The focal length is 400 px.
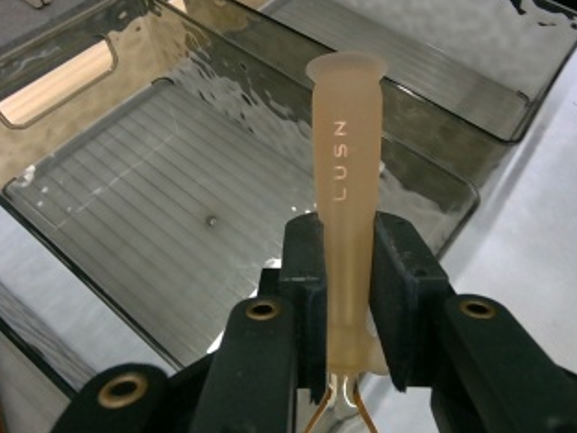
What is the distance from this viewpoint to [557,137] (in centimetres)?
31.8

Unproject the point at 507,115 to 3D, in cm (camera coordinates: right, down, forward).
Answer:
(18.4, -8.5, 32.6)

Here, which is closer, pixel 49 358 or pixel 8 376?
pixel 49 358

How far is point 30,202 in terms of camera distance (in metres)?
0.277

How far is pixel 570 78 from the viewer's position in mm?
352

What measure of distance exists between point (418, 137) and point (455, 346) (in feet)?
0.677

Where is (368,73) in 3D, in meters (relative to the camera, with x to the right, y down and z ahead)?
(0.017, -0.029, 0.081)

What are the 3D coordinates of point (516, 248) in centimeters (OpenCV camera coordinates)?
(15.8, 2.2, 26.7)

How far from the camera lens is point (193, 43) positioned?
278mm

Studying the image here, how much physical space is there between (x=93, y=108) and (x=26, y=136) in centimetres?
4.9

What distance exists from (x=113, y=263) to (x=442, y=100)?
11.11 inches

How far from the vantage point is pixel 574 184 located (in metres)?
0.294

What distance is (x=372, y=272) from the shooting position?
8.9 cm

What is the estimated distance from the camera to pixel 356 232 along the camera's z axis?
0.084 meters

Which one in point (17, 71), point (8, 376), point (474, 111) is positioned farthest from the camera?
point (474, 111)

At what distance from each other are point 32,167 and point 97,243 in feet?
0.266

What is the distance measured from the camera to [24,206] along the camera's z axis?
276 mm

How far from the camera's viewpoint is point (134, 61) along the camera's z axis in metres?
0.311

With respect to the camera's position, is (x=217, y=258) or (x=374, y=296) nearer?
(x=374, y=296)

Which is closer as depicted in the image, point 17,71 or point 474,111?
point 17,71

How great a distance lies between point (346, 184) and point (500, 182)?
0.857ft

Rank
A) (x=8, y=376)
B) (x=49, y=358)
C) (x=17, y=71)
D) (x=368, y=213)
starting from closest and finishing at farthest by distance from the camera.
1. (x=368, y=213)
2. (x=49, y=358)
3. (x=8, y=376)
4. (x=17, y=71)

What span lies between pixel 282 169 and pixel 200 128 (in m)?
0.073
